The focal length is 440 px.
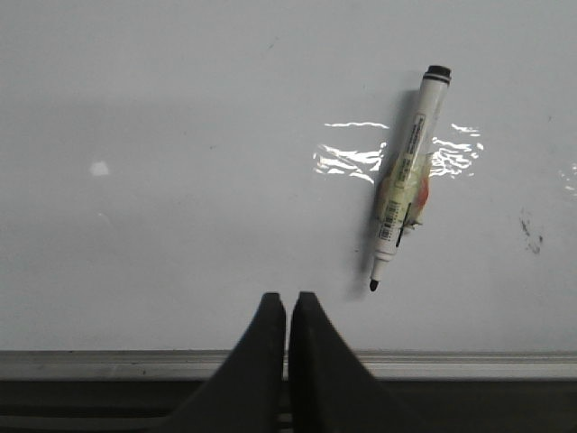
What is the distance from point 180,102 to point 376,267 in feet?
0.500

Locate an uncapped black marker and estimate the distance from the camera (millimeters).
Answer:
(407, 180), 252 millimeters

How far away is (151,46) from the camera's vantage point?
0.263 m

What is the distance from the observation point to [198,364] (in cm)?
28.3

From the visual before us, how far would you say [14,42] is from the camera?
0.260m

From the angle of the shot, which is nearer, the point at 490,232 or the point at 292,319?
the point at 292,319

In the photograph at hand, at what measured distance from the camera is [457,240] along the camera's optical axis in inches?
11.14

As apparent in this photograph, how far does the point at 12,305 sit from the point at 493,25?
34.0cm

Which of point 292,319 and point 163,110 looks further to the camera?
point 163,110

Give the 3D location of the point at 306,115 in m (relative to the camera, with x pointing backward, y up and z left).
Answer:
(-0.271, 0.050, -0.010)

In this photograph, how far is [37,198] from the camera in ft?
0.893

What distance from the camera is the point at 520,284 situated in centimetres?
28.8

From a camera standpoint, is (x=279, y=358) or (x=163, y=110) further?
(x=163, y=110)

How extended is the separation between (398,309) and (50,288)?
0.719ft

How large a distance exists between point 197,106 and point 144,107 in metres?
0.032

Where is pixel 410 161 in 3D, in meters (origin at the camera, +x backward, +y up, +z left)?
(-0.251, 0.021, -0.069)

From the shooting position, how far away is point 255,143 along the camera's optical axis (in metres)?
0.272

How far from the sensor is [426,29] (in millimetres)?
266
